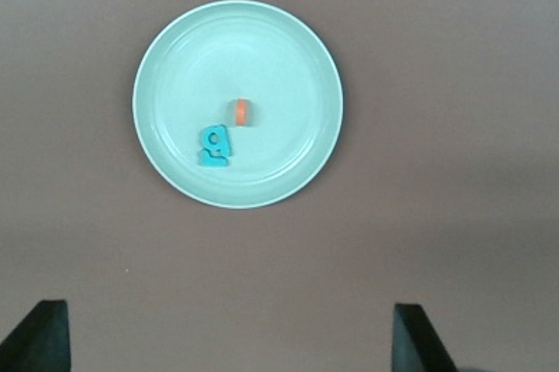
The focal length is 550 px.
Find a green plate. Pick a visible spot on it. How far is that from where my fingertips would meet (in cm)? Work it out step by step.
Where the fingertips would meet: at (236, 315), depth ≈ 16.4 cm
Green plate: at (232, 50), depth ≈ 53.1 cm
Ahead = object depth − fingertip depth = 53.1 − 16.4 = 36.7 cm
Right of the fingertips ≈ -2.8 cm
Down from the fingertips ≈ -12.3 cm
Total distance = √(ahead² + right² + down²) = √(36.7² + (-2.8)² + (-12.3)²) = 38.8 cm
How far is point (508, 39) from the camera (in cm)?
53.2
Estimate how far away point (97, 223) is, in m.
0.566
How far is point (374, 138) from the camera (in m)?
0.548
